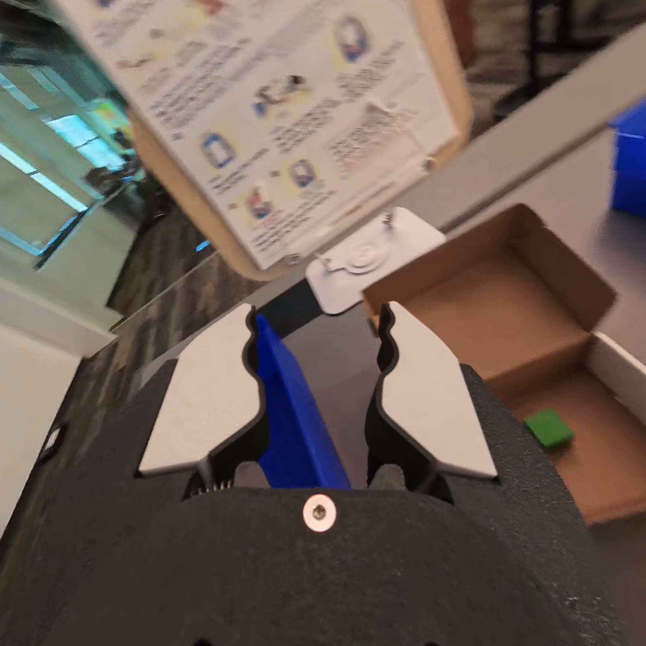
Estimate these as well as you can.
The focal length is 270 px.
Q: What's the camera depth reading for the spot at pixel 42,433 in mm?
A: Approx. 2238 mm
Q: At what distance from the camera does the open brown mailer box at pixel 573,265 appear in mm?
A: Approx. 210 mm
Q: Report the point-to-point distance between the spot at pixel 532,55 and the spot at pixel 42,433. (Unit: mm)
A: Approx. 4182 mm
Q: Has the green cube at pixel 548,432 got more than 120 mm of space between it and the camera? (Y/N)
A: Y
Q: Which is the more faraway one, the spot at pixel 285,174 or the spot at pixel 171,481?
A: The spot at pixel 285,174
